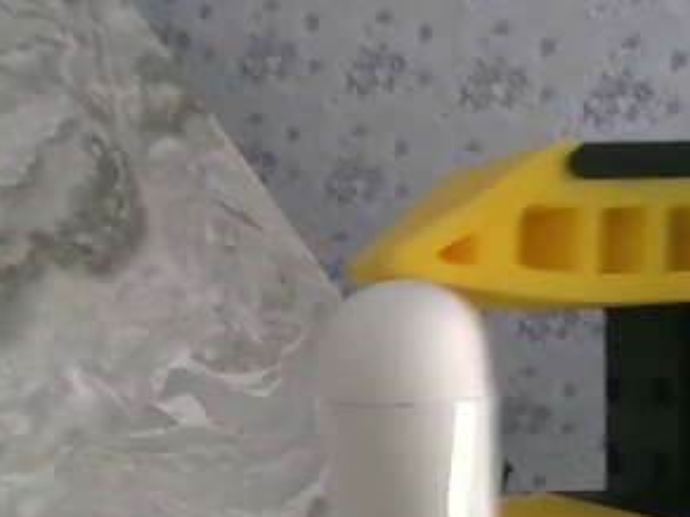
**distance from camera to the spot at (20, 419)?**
about 38.8cm

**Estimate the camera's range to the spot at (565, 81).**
about 67.8cm

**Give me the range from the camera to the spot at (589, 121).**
about 68.3cm

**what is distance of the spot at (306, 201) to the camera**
about 76.1cm

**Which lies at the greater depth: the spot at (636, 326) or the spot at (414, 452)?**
the spot at (636, 326)

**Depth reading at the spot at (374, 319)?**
about 11.6cm

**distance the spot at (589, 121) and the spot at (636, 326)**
about 52.7cm

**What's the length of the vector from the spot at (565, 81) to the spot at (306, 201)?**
about 22.1cm

